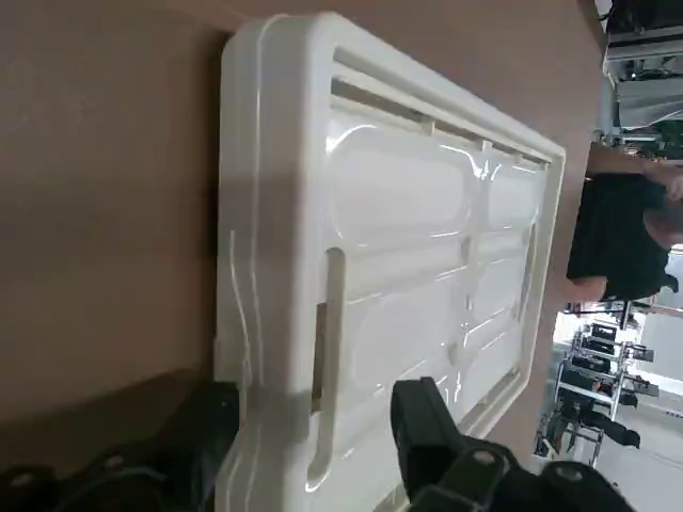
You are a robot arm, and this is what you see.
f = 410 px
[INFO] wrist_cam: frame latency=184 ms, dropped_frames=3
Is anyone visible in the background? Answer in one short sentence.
Yes, someone in a dark top is in the background.
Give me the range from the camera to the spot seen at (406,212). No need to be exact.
The camera depth at the spot seen at (406,212) is 0.23 m.
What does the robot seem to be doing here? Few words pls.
Gripping or handling a white plastic item
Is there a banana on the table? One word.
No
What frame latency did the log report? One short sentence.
The log reported a frame latency of 184 ms.
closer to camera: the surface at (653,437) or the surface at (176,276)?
Comparing how far the surface at (653,437) and the surface at (176,276) are from the camera, the nearer is the surface at (176,276).
